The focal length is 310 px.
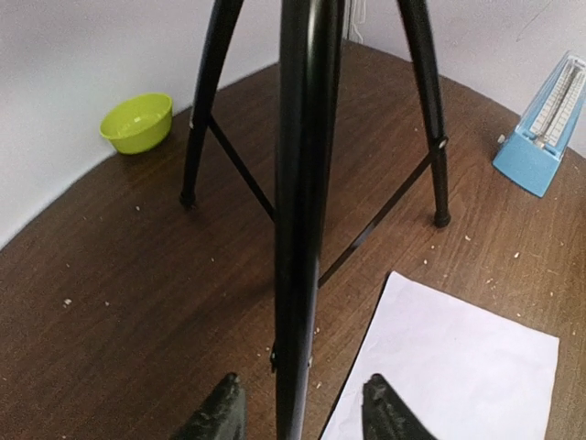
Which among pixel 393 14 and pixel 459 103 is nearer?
pixel 459 103

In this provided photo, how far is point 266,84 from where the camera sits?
0.499 metres

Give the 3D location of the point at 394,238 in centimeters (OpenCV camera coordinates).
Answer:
(9.8, 1.0, 31.2)

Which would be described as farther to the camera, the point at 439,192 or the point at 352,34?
the point at 352,34

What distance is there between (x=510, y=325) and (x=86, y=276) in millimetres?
450

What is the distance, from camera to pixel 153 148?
39.9 cm

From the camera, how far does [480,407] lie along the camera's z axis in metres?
0.208

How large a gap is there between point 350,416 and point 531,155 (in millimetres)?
391

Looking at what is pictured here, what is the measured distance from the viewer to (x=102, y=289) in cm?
27.3

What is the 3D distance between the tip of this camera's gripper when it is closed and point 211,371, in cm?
17.3

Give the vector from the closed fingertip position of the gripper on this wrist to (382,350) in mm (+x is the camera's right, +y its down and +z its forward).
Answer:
(69, 51, 152)

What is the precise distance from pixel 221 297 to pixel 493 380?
266 mm

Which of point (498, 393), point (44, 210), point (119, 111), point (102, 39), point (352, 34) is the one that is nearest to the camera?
point (498, 393)

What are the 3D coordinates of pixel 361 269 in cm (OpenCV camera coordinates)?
(5.8, 3.9, 29.1)

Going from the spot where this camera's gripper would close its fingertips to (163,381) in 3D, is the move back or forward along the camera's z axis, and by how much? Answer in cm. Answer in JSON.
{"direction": "forward", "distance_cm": 13.2}

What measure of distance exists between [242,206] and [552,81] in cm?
42.5

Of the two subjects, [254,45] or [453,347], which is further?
[254,45]

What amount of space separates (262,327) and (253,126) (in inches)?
11.29

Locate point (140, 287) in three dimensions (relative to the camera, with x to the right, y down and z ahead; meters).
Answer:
(-0.160, 0.058, 0.276)

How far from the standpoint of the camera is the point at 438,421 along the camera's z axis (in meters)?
0.205

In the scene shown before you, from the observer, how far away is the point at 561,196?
35.8 cm

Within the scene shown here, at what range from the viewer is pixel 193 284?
28.0 centimetres

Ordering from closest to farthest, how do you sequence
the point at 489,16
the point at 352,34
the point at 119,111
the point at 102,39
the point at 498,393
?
the point at 498,393 < the point at 102,39 < the point at 119,111 < the point at 489,16 < the point at 352,34

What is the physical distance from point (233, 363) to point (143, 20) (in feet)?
1.507

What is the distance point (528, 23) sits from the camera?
1.301ft

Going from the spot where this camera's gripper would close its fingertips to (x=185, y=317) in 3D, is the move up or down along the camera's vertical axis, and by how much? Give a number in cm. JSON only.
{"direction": "down", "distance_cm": 2.8}

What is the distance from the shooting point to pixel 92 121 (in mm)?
364
